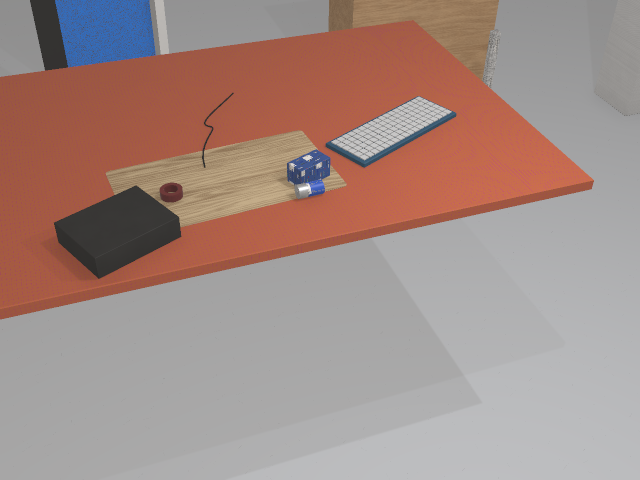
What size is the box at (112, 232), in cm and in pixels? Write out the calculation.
Actual span ~ 20.9 cm
Edges: (71, 253), (164, 206)
Apparent span = sqrt((164 - 71)**2 + (253 - 206)**2) = 104 px
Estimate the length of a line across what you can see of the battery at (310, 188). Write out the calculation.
Actual span ~ 6.9 cm
Edges: (295, 192), (324, 186)
Apparent span = sqrt((324 - 295)**2 + (192 - 186)**2) = 30 px
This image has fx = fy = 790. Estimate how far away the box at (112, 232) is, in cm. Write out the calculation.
Depth = focal length * actual span / apparent span = 790 * 20.9 / 104 = 158.8 cm
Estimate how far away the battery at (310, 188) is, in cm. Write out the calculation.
Depth = focal length * actual span / apparent span = 790 * 6.9 / 30 = 181.7 cm
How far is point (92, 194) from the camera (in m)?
1.776
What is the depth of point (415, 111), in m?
2.066
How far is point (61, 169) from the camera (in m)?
1.853
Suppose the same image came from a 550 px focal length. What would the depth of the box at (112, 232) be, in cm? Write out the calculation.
Depth = focal length * actual span / apparent span = 550 * 20.9 / 104 = 110.5 cm
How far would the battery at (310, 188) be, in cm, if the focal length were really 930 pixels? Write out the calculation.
Depth = focal length * actual span / apparent span = 930 * 6.9 / 30 = 213.9 cm
